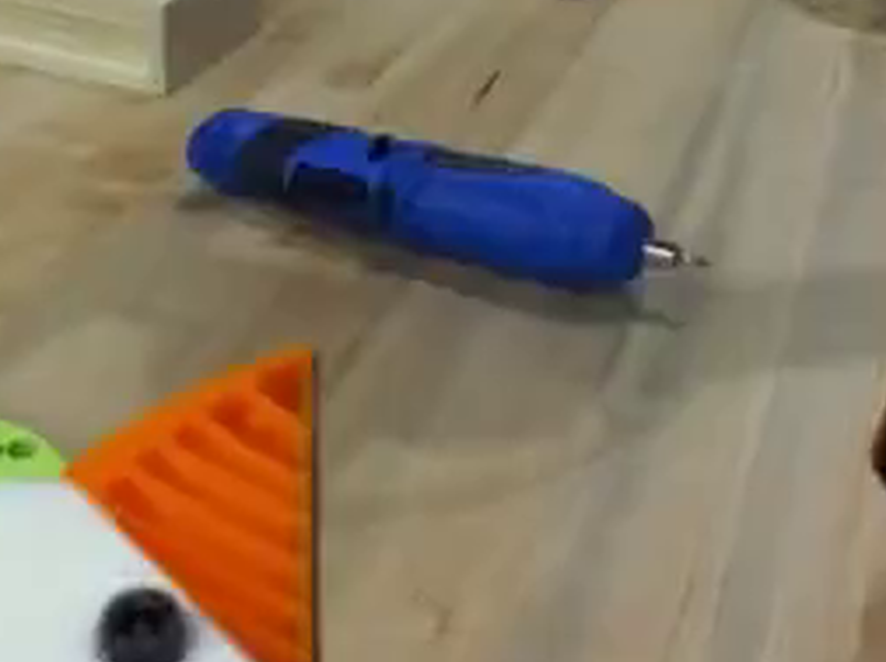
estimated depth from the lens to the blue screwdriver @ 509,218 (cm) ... 51
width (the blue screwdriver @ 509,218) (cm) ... 4
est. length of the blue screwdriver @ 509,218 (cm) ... 23
